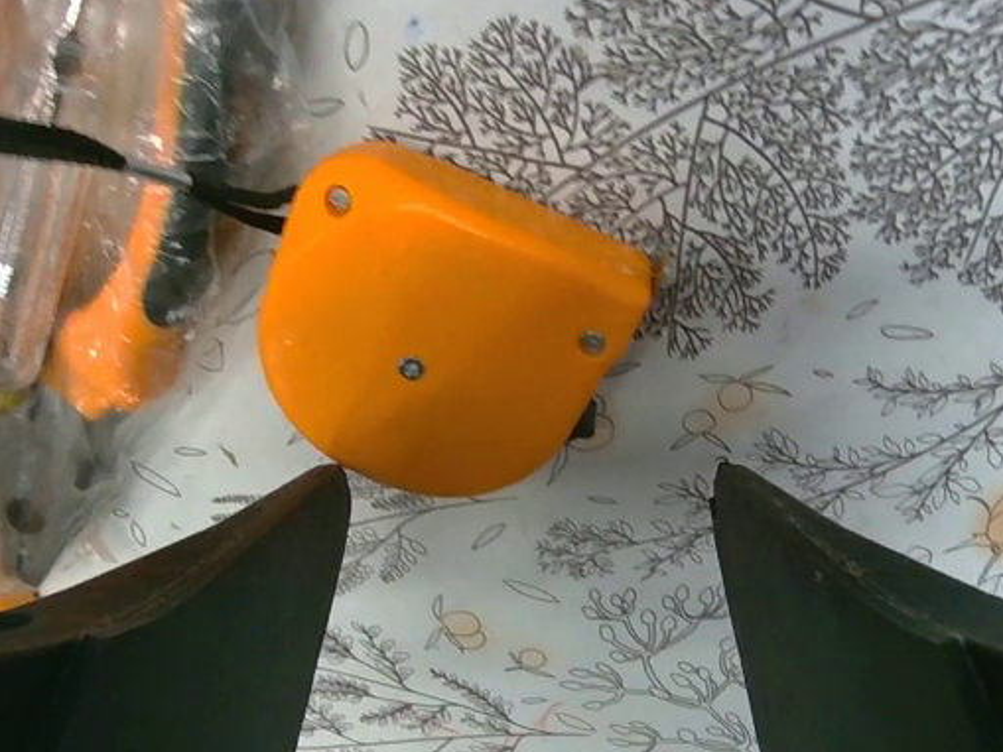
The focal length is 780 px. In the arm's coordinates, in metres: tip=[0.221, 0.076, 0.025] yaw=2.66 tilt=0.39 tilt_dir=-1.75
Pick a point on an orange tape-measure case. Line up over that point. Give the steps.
Orange tape-measure case: at (456, 325)
Spot straight below the gripper: (527, 484)
Offset right in the image ~ -0.011 m
Offset up in the image ~ 0.036 m
Image right, in the arm's axes = (cos(yaw), sin(yaw)) = (cos(2.66), sin(2.66)) = (-0.886, 0.463)
Image up, in the arm's axes = (-sin(yaw), cos(yaw)) = (-0.463, -0.886)
Move = offset right * image right + offset up * image up = -0.011 * (-0.886, 0.463) + 0.036 * (-0.463, -0.886) = (-0.007, -0.037) m
New position = tip + move = (0.221, 0.076) + (-0.007, -0.037) = (0.214, 0.039) m
Length of the move = sqrt((-0.007)**2 + (-0.037)**2) = 0.038 m
Lined up already (within 0.02 m)? 0.038 >= 0.02, so no
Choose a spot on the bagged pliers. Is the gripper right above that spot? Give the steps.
Bagged pliers: at (62, 197)
Spot straight below the gripper: (527, 484)
Offset right in the image ~ -0.074 m
Offset up in the image ~ 0.056 m
Image right, in the arm's axes = (cos(yaw), sin(yaw)) = (cos(2.66), sin(2.66)) = (-0.886, 0.463)
Image up, in the arm's axes = (-sin(yaw), cos(yaw)) = (-0.463, -0.886)
Move = offset right * image right + offset up * image up = -0.074 * (-0.886, 0.463) + 0.056 * (-0.463, -0.886) = (0.040, -0.084) m
New position = tip + move = (0.221, 0.076) + (0.040, -0.084) = (0.261, -0.008) m
Length of the move = sqrt(0.040**2 + (-0.084)**2) = 0.093 m
Lined up (within 0.02 m)? 0.093 >= 0.02, so no
